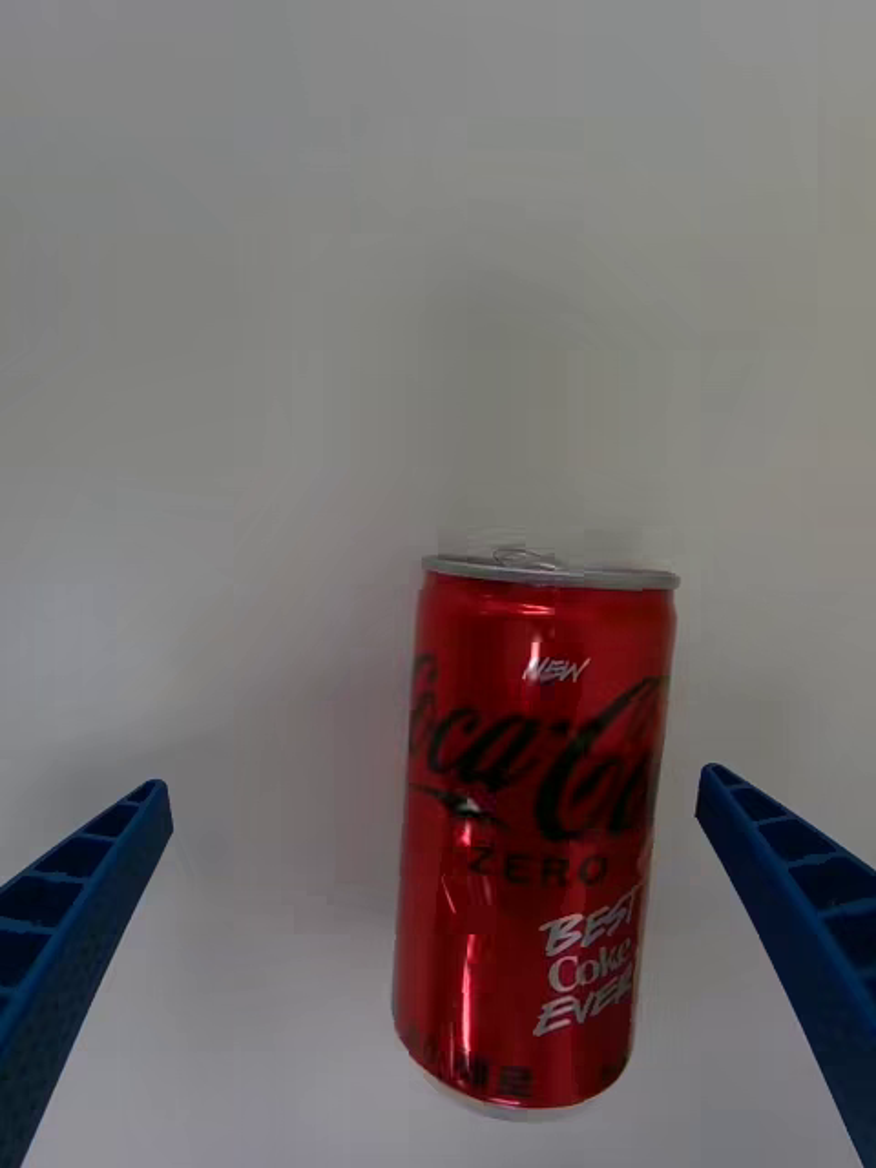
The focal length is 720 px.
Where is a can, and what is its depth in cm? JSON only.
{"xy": [537, 736], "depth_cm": 12.6}
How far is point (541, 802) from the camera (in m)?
0.126
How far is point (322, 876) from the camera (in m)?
0.170
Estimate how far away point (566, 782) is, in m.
0.126
